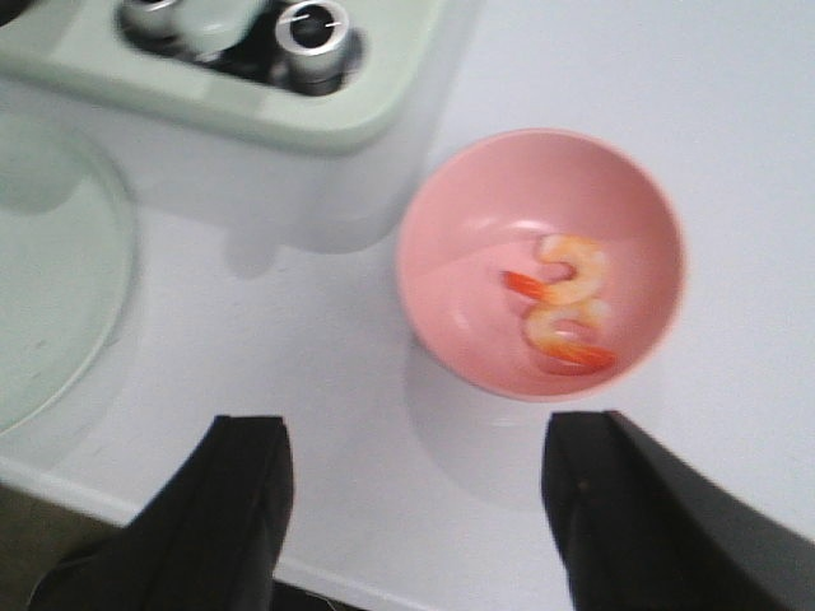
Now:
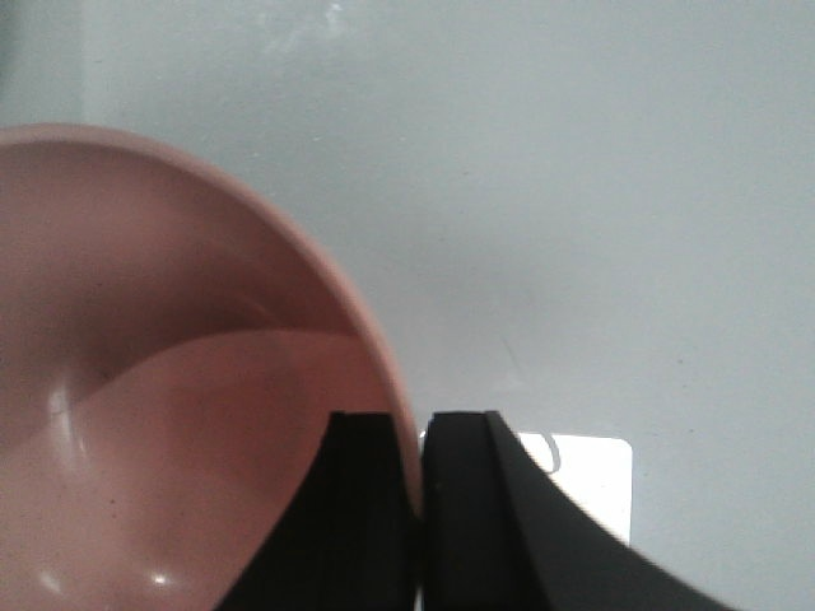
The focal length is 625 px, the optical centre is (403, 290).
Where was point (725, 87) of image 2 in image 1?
out of view
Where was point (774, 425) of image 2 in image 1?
out of view
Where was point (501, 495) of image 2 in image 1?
on the gripper
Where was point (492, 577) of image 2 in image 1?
on the gripper
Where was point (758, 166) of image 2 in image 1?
out of view
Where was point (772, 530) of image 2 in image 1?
out of view
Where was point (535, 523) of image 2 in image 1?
on the gripper
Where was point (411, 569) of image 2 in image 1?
on the gripper
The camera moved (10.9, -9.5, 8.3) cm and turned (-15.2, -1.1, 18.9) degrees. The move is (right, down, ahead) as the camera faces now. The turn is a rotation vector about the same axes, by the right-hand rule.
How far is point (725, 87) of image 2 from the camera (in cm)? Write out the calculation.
In image 1: out of view, so can't triangulate
Estimated depth ≈ 24.2 cm
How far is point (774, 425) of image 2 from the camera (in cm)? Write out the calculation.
In image 1: out of view, so can't triangulate
Estimated depth ≈ 23.6 cm
